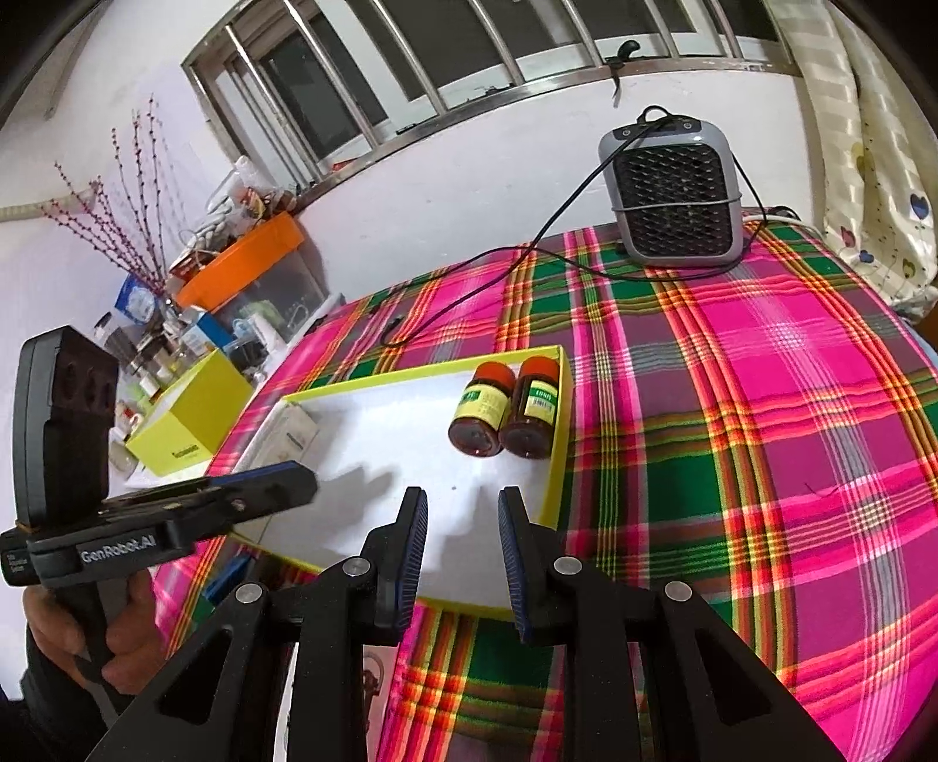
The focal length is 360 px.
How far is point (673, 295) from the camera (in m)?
0.250
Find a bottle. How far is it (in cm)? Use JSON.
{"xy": [483, 405], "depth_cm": 20.0}
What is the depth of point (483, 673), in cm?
12.6
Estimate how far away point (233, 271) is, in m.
0.496
